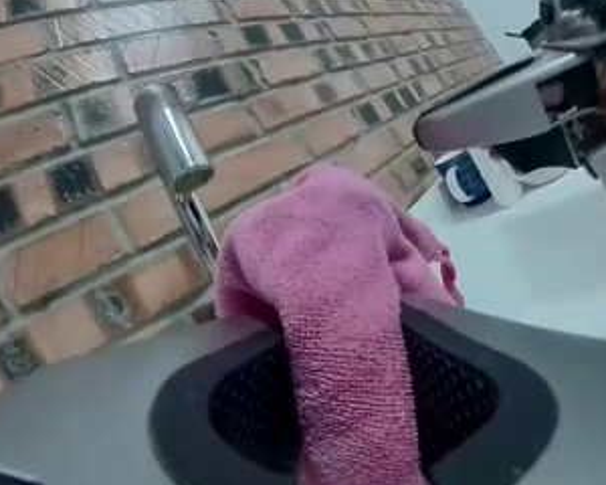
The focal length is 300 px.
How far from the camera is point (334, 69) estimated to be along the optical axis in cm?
45.6

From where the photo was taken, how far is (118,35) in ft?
0.946

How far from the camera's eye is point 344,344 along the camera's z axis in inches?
3.05

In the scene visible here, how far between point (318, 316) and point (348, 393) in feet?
0.068

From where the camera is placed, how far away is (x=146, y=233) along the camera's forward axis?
296mm

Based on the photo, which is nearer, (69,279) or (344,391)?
(344,391)

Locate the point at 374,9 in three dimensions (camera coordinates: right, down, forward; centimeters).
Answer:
(16.4, -54.6, 56.2)

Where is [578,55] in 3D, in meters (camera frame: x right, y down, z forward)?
(0.148, -0.089, 0.101)

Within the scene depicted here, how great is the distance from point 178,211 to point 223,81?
0.212m

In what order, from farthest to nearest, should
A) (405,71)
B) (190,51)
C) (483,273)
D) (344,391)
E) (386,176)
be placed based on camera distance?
(405,71)
(386,176)
(483,273)
(190,51)
(344,391)

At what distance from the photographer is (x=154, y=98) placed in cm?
13.0

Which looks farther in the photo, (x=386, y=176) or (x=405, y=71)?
(x=405, y=71)

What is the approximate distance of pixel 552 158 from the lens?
168mm

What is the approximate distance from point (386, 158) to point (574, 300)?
1.123 ft

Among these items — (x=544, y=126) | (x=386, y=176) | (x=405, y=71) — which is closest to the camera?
(x=544, y=126)

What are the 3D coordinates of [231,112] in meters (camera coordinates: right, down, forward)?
(-0.094, -0.159, 0.355)

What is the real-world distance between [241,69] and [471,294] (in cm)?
43.6

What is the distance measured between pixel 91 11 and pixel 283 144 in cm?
30.8

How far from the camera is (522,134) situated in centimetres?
13.1

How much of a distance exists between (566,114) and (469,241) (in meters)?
0.294

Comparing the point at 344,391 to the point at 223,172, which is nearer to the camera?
the point at 344,391

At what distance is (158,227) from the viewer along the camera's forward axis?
30.2 cm

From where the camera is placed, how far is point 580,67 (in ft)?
0.339
